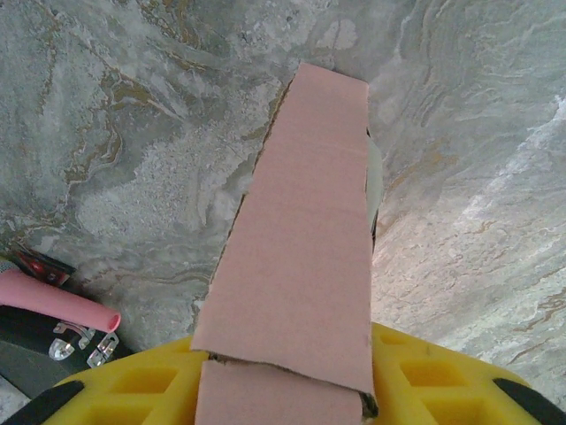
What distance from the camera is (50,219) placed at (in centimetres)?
30.2

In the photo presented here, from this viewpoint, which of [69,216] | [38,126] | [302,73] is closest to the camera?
[302,73]

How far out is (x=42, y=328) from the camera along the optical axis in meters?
0.35

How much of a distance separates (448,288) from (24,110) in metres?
0.29

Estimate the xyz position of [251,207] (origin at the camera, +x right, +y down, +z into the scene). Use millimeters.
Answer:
(-8, -1, 89)

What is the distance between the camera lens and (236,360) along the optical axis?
6.5 centimetres

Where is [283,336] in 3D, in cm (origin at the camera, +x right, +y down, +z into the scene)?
(0.0, 2.4, 6.8)

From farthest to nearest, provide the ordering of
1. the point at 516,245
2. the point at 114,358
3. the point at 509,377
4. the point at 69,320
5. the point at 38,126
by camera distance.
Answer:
the point at 114,358 > the point at 69,320 > the point at 38,126 > the point at 516,245 > the point at 509,377

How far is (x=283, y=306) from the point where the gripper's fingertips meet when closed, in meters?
0.03

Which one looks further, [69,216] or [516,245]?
[69,216]

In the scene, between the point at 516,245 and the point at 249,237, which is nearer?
the point at 249,237

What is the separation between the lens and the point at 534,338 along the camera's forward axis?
8.57 inches

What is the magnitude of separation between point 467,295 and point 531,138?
0.11 metres

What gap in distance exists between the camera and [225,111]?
0.590ft

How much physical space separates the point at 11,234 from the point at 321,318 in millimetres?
390

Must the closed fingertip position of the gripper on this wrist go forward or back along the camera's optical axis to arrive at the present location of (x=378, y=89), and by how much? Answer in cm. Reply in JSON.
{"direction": "forward", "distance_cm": 5.7}

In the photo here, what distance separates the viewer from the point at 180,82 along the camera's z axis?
0.580ft

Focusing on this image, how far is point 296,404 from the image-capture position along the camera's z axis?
0.06m

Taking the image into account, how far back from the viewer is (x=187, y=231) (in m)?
0.26

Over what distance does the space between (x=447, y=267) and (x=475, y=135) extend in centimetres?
8.6

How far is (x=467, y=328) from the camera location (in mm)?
231

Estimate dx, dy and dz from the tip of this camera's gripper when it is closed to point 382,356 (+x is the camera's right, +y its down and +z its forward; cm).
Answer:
(2.0, -0.5, -2.1)

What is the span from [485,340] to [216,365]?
233 millimetres

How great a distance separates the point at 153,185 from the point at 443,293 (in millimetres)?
202

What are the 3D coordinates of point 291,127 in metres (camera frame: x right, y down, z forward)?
(0.002, -0.028, 0.116)

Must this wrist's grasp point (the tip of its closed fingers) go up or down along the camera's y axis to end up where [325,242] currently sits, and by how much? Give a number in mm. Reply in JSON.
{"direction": "up", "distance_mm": 28}

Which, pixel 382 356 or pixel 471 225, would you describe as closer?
pixel 382 356
